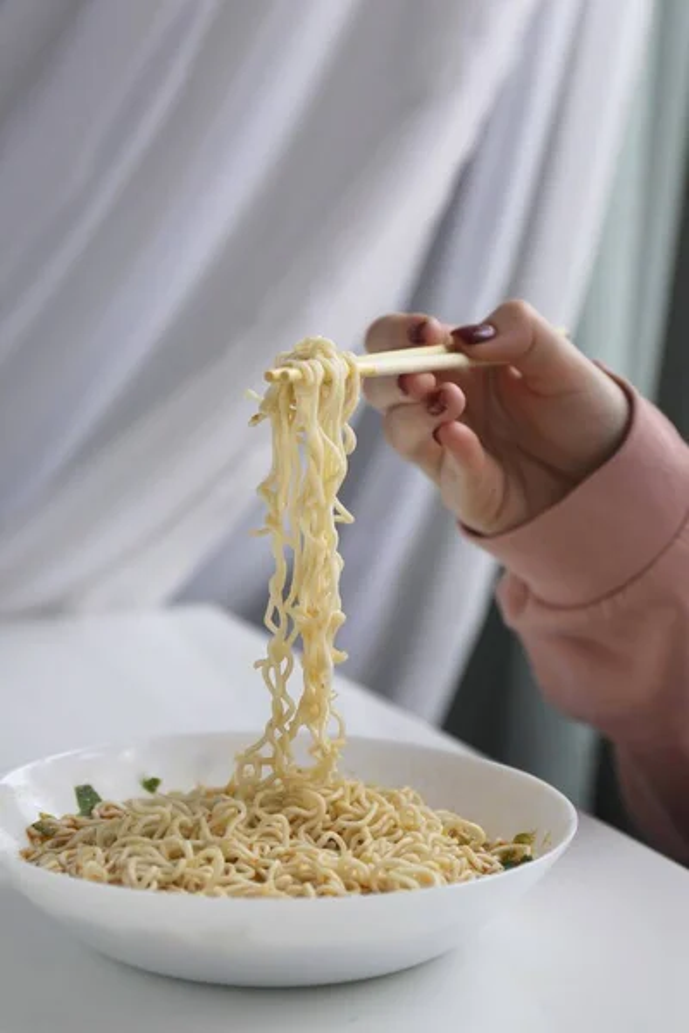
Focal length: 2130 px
### Please compute the straight-line distance between the spot at 285,303 and the chopsticks seen at 403,362. Tell me briefly.
That's roughly 0.301 meters.

### Please compute the straight-line distance between the spot at 99,531 and the spot at 128,135. Tell me briefly.
That's roughly 0.275 meters.

### I wonder if the spot at 128,135 is further away from the camera than the chopsticks seen at 403,362. (yes/no)
yes

### Find the distance between the spot at 68,33 and the camera. Tell me briefly.
That's 1.004 meters.

### Estimate the distance between the camera and the spot at 285,303. Tell me briefly.
Maybe 1.129 meters.

### Along the viewing direction, how far away is the spot at 99,531? Tell me briefly.
It's 1.228 meters away.

